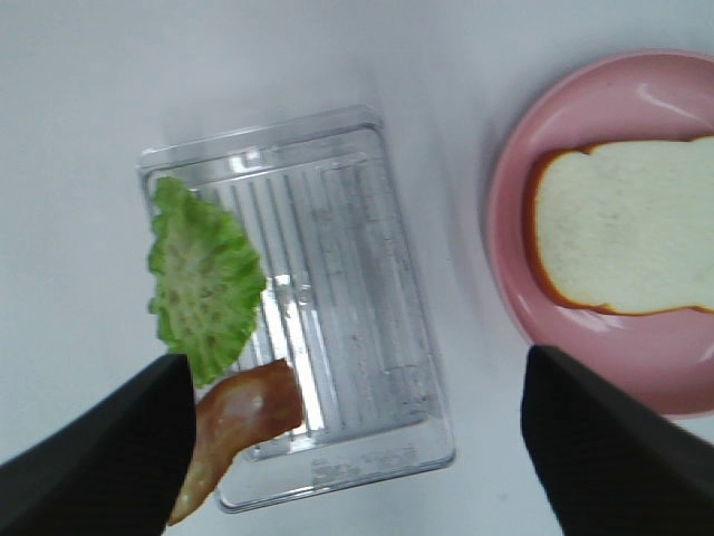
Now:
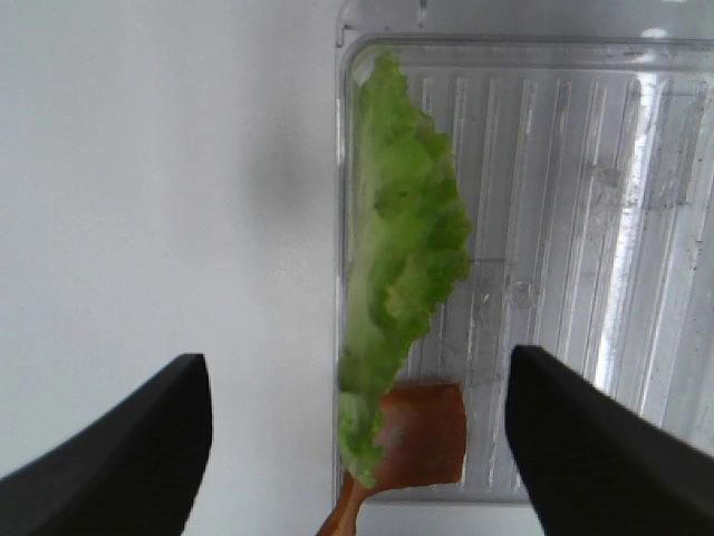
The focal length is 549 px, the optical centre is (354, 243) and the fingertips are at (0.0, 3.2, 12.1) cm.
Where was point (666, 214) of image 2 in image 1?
[364, 229]
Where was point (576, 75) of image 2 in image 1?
[289, 170]
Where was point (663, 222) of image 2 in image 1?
[362, 234]
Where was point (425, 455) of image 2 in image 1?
[275, 412]
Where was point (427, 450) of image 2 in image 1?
[276, 408]
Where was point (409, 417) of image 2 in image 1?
[261, 387]
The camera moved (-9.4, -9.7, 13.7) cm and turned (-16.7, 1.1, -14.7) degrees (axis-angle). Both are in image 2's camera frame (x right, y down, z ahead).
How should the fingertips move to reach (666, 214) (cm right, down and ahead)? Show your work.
Match in image 1: (364, 229)
Lens distortion: small
Without the rotation = (364, 229) rotated by (16.7, -1.1, 14.7) degrees = (378, 67)
Shift in x = 378 − 666 = -288 px
Pixels from centre = 378 − 354 = 24 px
Depth = (focal length × move right − pixels from centre × move ahead) / shift = (549 × (-9.4) − 24 × 13.7) / (-288) = (-5160.6 − 328.8) / (-288) = -5489.4 / (-288) = 19.1 cm
Right of the camera ≈ 10.7 cm
Down from the camera ≈ -1.0 cm
Offset = (right, down, depth) − fingertips = (10.7, -1.0, 19.1) − (0.0, 3.2, 12.1) = (10.7, -4.2, 7.0) cm
Is that point where the fingertips would close? no
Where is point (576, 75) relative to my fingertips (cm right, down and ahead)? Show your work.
Match in image 1: (289, 170)
Lens distortion: small
Without the rotation = (289, 170) rotated by (16.7, -1.1, 14.7) degrees = (316, -21)
Shift in x = 316 − 576 = -260 px
Pixels from centre = 316 − 354 = -38 px
Depth = (focal length × move right − pixels from centre × move ahead) / shift = (549 × (-9.4) − (-38) × 13.7) / (-260) = (-5160.6 − (-520.6)) / (-260) = -4640 / (-260) = 17.8 cm
Right of the camera = (x − centre x) × depth / focal length = (576 − 354) × 17.8 / 549 = 7.2 cm
Down from the camera = (y − centre y) × depth / focal length = (75 − 243) × 17.8 / 549 = -5.4 cm
Offset = (right, down, depth) − fingertips = (7.2, -5.4, 17.8) − (0.0, 3.2, 12.1) = (7.2, -8.6, 5.7) cm
Is that point where the fingertips would close? no
